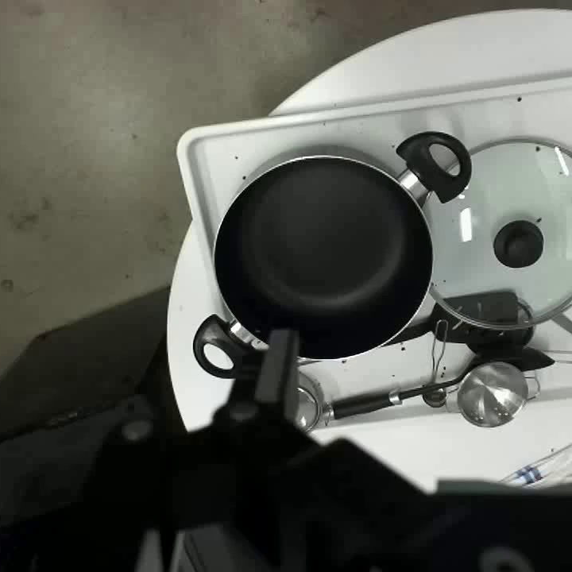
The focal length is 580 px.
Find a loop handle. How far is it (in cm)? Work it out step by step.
Location: (433, 175)
Opposite edges: (415, 135), (465, 188)
Size in pixels = √((465 − 415)² + (188 − 135)²) = 73 px
Actual size ≈ 7.6 cm
Depth = focal length × actual size / size in pixels = 580 × 7.6 / 73 = 60.4 cm
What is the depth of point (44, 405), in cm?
125.6
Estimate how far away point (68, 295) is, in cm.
156.8
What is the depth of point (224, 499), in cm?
11.4
